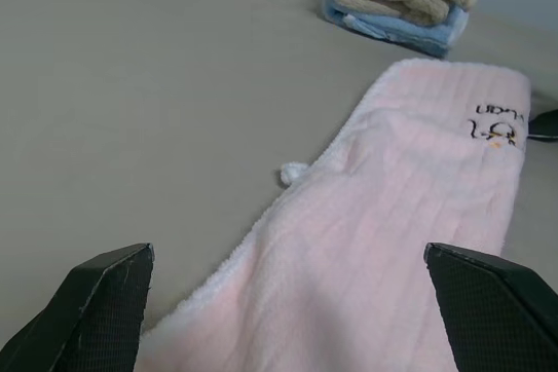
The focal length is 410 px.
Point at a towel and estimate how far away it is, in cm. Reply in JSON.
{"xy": [434, 39], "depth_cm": 43.5}
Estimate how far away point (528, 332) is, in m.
0.066
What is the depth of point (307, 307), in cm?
17.4
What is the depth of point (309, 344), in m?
0.161
